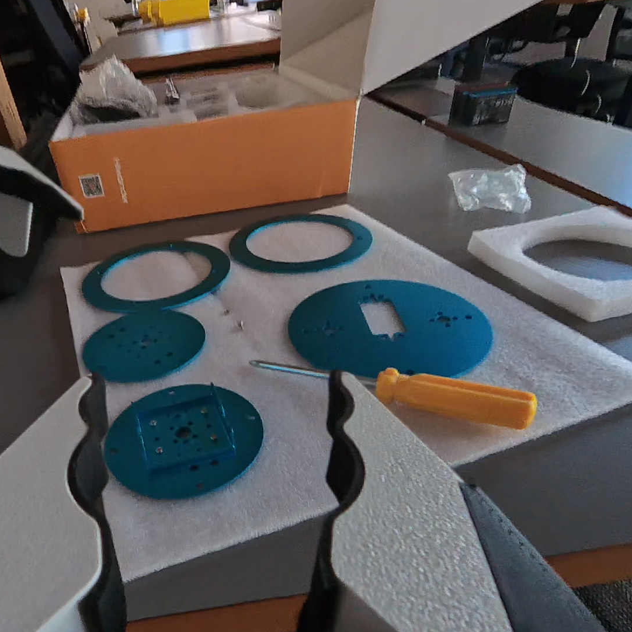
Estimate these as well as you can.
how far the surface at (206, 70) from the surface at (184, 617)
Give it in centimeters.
roughly 157.6 centimeters

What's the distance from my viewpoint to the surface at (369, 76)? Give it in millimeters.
roughly 501 millimeters

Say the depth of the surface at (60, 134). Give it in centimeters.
roughly 47.1 centimeters

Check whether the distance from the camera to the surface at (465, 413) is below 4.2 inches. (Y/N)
N

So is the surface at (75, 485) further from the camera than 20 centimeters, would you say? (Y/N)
N

